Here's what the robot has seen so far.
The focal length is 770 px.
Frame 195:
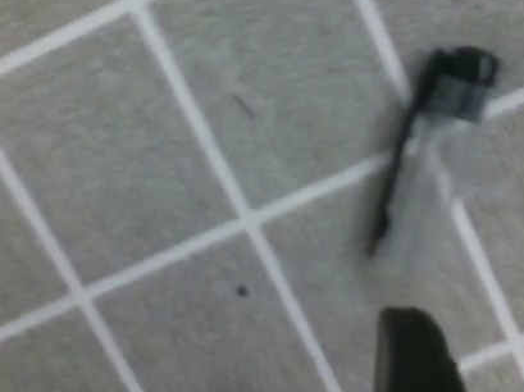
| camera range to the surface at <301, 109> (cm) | 18 |
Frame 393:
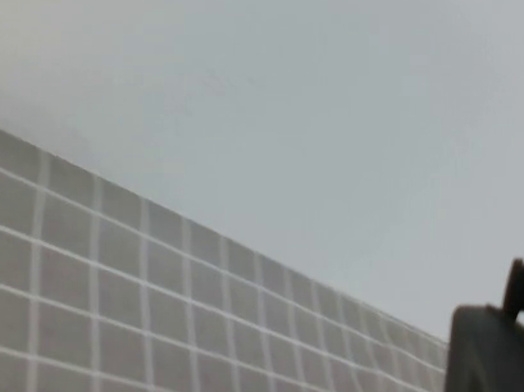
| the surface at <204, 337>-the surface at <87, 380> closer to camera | surface at <87, 380> |
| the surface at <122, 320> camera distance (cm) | 51 |
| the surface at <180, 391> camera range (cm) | 53 |
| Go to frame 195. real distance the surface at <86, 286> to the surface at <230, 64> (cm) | 7 |
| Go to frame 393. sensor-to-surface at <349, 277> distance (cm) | 68 |
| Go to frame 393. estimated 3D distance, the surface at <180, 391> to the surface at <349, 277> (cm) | 21 |
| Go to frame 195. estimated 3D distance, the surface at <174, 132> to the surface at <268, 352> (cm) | 6 |
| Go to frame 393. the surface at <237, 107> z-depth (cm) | 49 |
